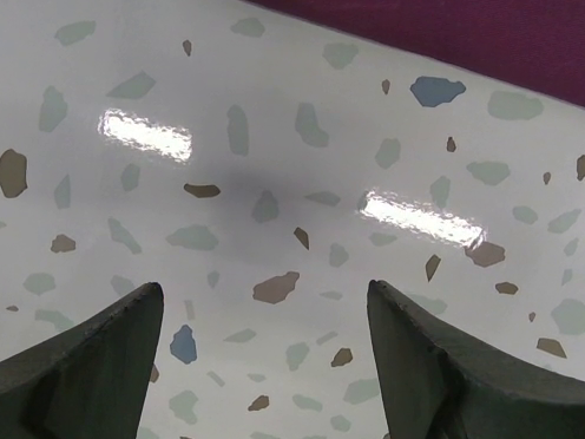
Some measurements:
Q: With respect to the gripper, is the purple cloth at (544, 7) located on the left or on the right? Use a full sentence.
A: To reach the purple cloth at (544, 7), the hand has to go right.
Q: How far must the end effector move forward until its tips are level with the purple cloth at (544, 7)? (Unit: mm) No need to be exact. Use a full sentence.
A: In the pointing direction, the distance still to close between the jaws and the purple cloth at (544, 7) is 70 mm.
